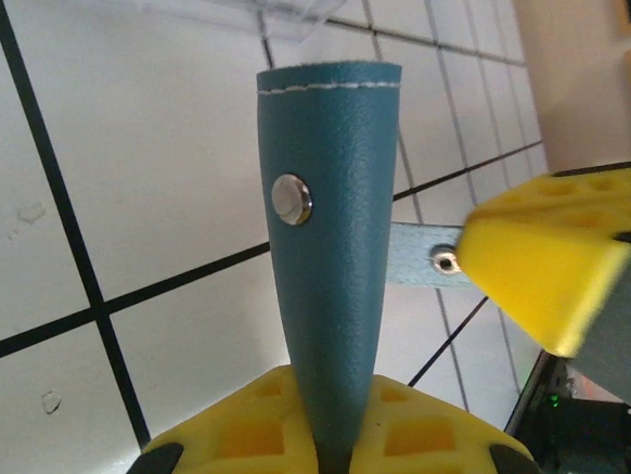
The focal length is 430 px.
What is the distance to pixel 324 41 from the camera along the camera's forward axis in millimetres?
219

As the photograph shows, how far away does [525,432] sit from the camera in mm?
348

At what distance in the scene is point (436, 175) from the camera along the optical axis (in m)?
0.299

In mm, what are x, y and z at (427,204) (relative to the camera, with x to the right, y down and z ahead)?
(74, -21, 282)

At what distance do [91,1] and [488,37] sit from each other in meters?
0.424

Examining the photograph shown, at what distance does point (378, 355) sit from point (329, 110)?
185mm

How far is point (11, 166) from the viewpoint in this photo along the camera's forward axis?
0.352ft

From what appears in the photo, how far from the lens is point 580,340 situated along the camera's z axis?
10.4 centimetres

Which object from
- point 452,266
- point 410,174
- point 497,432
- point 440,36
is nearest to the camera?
point 497,432

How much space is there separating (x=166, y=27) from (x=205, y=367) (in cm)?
11.6

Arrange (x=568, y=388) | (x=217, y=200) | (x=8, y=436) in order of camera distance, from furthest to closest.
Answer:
(x=568, y=388) → (x=217, y=200) → (x=8, y=436)

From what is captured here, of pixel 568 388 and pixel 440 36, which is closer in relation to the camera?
pixel 440 36

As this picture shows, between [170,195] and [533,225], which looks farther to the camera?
[170,195]

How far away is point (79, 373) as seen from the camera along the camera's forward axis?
11.2 cm

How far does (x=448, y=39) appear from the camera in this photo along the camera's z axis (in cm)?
35.3

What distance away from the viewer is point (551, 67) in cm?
58.0

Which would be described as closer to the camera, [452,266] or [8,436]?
[8,436]

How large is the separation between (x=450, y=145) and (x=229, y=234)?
227 mm

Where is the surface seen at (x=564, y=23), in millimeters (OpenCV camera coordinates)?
(326, -279, 561)

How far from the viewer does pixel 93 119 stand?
12.5 cm

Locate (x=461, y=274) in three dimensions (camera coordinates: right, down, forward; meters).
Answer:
(0.043, 0.011, 0.128)

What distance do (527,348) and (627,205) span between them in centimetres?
33.4

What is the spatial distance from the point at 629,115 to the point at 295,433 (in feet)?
2.144
